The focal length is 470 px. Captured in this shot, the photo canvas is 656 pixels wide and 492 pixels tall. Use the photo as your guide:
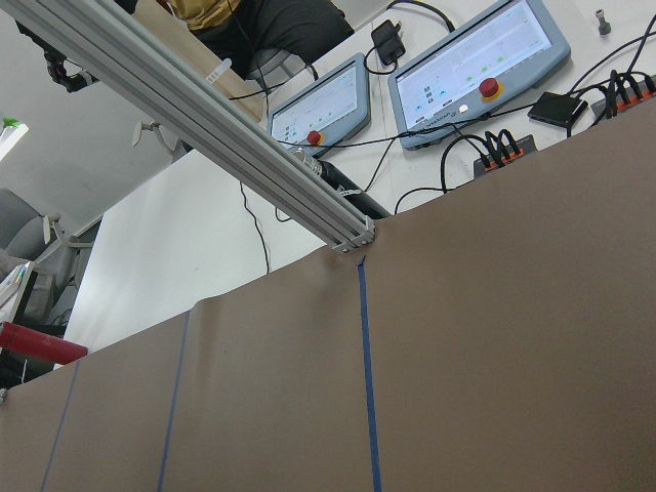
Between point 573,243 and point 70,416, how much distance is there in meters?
1.03

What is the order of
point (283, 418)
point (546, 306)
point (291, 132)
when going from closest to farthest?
point (546, 306) → point (283, 418) → point (291, 132)

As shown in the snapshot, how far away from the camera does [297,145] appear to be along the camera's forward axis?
1052 mm

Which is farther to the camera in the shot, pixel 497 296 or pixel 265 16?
pixel 265 16

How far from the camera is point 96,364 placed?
103.8 cm

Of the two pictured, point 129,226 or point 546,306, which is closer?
point 546,306

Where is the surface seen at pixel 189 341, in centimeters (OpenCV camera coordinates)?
(-25.2, 17.5, 85.3)

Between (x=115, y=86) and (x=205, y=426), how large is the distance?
0.51 metres

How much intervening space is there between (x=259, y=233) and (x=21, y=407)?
76.8 centimetres

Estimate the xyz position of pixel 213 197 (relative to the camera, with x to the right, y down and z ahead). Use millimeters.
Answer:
(-310, -126, 1270)

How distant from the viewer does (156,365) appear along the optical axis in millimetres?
888

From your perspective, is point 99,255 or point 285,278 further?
point 99,255

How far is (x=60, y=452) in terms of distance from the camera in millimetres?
966

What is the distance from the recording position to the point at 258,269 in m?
1.00

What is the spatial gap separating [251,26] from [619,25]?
3.522ft

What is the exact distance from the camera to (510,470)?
0.44 meters

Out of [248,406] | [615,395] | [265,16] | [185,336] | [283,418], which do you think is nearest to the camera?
[615,395]

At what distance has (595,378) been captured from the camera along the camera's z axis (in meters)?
0.43

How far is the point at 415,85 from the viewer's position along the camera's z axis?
89.3cm

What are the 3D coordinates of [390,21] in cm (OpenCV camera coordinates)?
(13.6, -50.2, 106.4)

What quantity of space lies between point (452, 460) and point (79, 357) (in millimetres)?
1137

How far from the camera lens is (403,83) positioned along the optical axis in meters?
0.92

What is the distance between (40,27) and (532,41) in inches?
27.00
